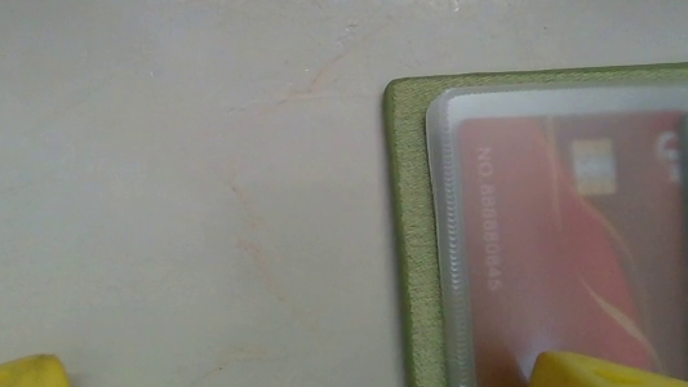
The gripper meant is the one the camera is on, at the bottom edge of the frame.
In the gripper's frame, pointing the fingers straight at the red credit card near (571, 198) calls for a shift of 5.2 centimeters right and 2.9 centimeters up.
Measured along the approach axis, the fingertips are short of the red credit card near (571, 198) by 1.7 centimeters.
